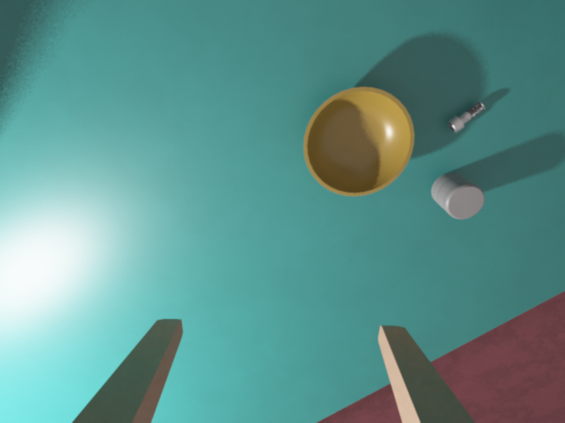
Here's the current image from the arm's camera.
(1) How far is point (186, 103) from the bowl at (359, 141)?
(A) 0.288 metres
(B) 0.556 metres
(C) 0.149 metres
Solution: C
(2) What's the depth to point (6, 239)?
(A) 0.178 metres
(B) 0.050 metres
(C) 0.336 metres
(D) 0.095 metres
Solution: C
(3) The bolt at (464, 117) — depth?
(A) 0.176 metres
(B) 0.114 metres
(C) 0.272 metres
Solution: C
(4) Estimate the camera's range to the bowl at (359, 141).
(A) 0.178 metres
(B) 0.287 metres
Solution: B
(5) Camera distance of the cylinder at (457, 196)?
(A) 0.166 metres
(B) 0.274 metres
(C) 0.100 metres
Solution: B
(6) Would point (186, 103) be farther from the viewpoint than point (503, 294)?
(A) Yes
(B) No
Solution: B
